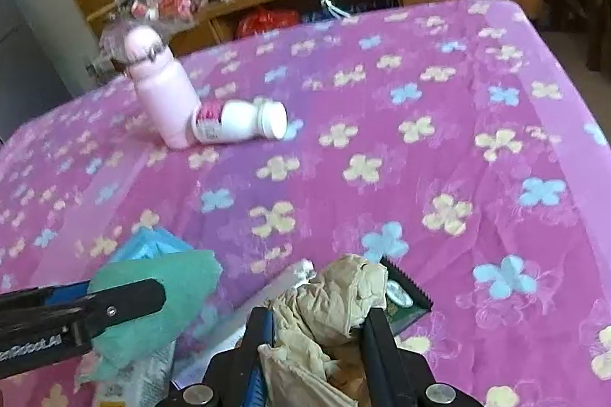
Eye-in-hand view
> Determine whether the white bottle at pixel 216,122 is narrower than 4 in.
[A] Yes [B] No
A
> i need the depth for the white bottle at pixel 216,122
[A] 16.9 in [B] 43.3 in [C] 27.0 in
A
